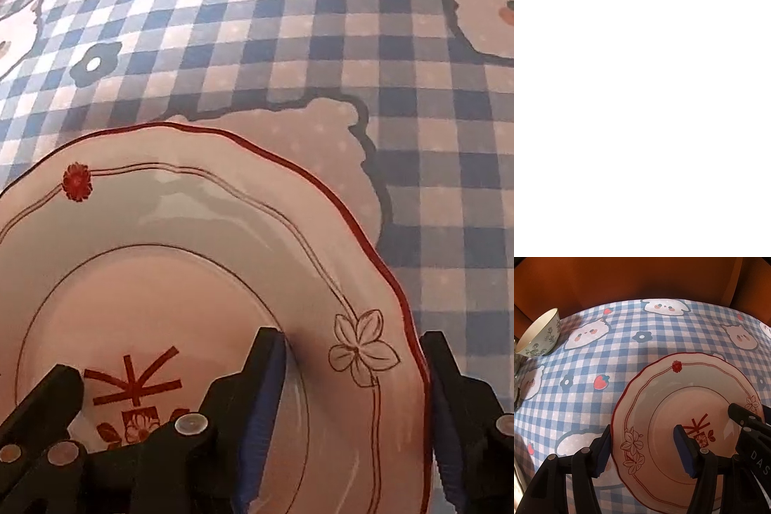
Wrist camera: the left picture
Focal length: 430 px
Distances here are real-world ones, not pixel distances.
[INFO] the spot at pixel column 65, row 303 distance from the spot at pixel column 17, row 272: 0.025 m
[INFO] 3D dist the spot at pixel column 67, row 239 to the spot at pixel column 123, row 235: 0.024 m
[INFO] line length the spot at pixel column 306, row 487 to the spot at pixel column 191, row 430: 0.048 m
[INFO] the spot at pixel column 306, row 487-the spot at pixel column 123, row 235 closer to camera: the spot at pixel column 306, row 487
[INFO] distance camera to the spot at pixel column 191, row 430: 0.082 m
[INFO] closest between the spot at pixel column 228, row 70 and the spot at pixel column 67, row 239: the spot at pixel column 67, row 239
